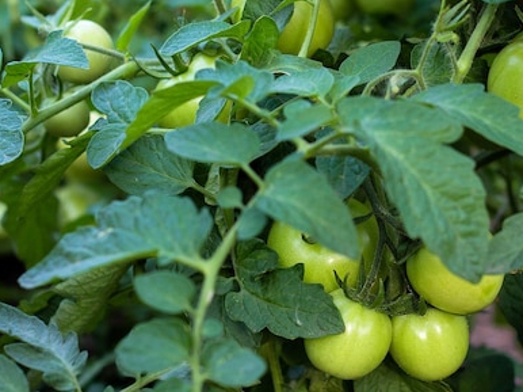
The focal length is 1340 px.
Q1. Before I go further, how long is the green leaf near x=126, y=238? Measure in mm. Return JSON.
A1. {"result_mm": 96}

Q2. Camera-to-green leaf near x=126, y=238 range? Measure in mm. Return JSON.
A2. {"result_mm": 636}

